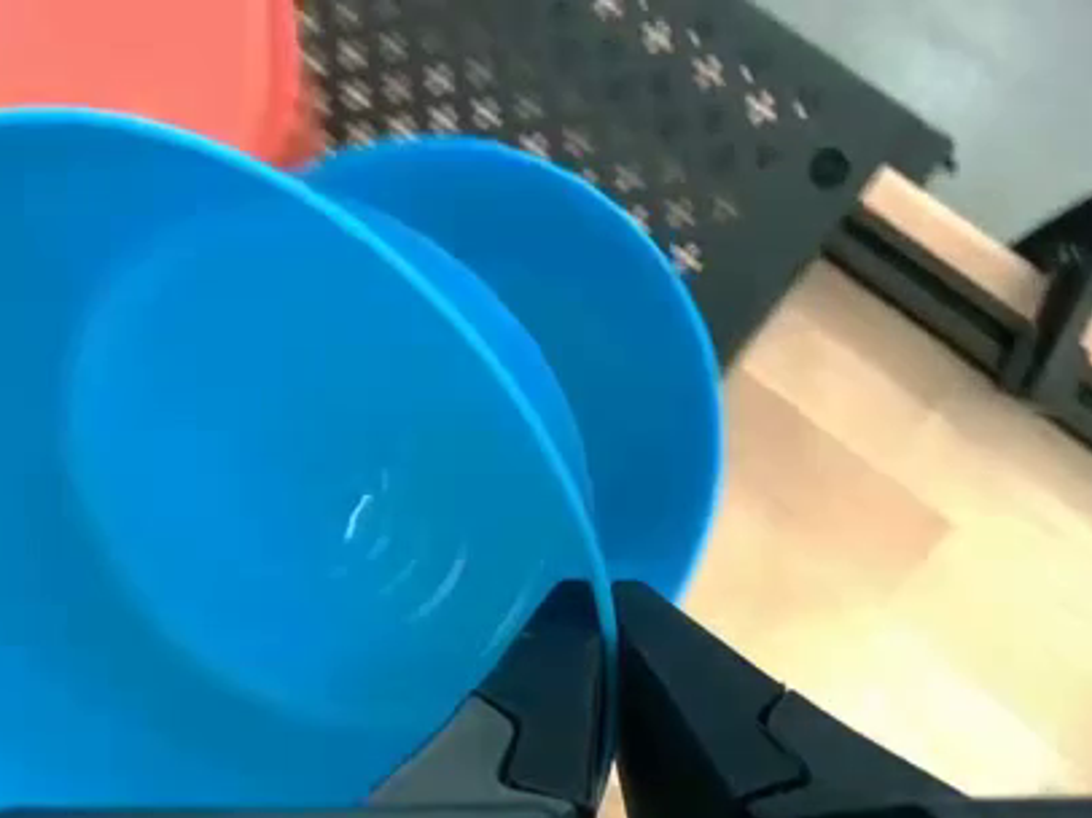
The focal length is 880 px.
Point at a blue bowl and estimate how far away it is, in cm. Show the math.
Pixel: (574, 267)
Opposite edges: (424, 140), (711, 510)
Apparent size = sqrt((711 - 424)^2 + (510 - 140)^2) = 468 px
Real size: about 9.2 cm
Distance from the camera = focal length * real size / apparent size = 880 * 9.2 / 468 = 17.3 cm
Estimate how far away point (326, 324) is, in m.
0.136
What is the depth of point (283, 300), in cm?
13.5
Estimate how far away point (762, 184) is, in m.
0.215
